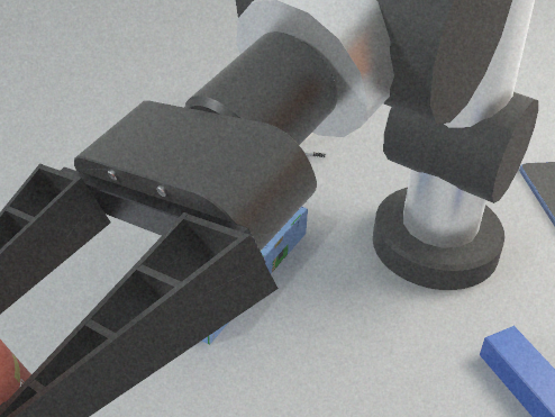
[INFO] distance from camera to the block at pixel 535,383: 63.9 centimetres.
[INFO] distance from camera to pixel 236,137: 29.6 centimetres.
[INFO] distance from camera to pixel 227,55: 110.9 centimetres.
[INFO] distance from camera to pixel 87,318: 25.9 centimetres.
